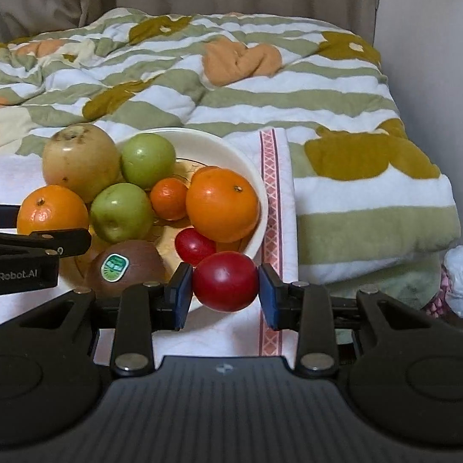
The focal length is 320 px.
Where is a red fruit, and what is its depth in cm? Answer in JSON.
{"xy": [227, 277], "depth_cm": 13.3}
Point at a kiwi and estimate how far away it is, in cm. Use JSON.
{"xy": [125, 264], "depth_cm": 21.5}
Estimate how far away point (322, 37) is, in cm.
89.3
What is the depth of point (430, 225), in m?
0.390
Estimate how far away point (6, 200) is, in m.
0.327
